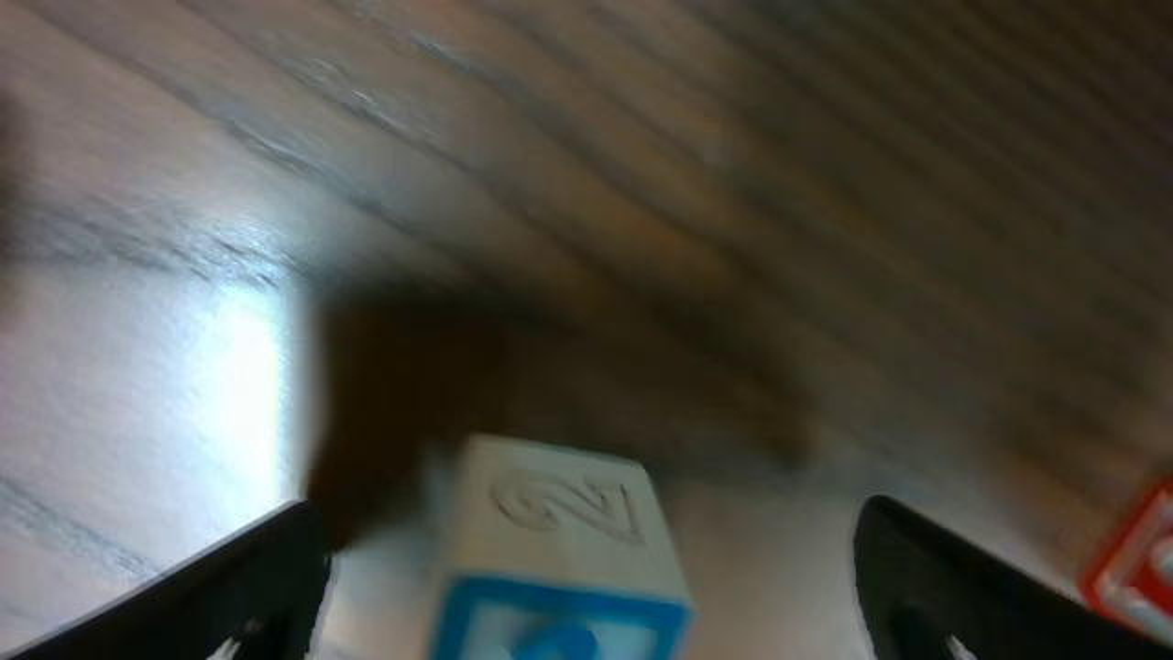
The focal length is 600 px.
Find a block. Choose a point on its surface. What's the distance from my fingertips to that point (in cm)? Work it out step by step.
Where the fingertips would meet: pixel (579, 546), depth: about 9.5 cm
Block: pixel (563, 580), depth: about 6.8 cm
Ahead = object depth - fingertip depth = 6.8 - 9.5 = -2.7 cm
Right of the fingertips: about -0.2 cm
Down from the fingertips: about -0.6 cm
Total distance = sqrt(ahead^2 + right^2 + down^2) = sqrt((-2.7)^2 + (-0.2)^2 + (-0.6)^2) = 2.8 cm
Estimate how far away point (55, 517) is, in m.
0.09
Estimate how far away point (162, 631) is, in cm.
6.2
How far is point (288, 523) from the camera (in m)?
0.09
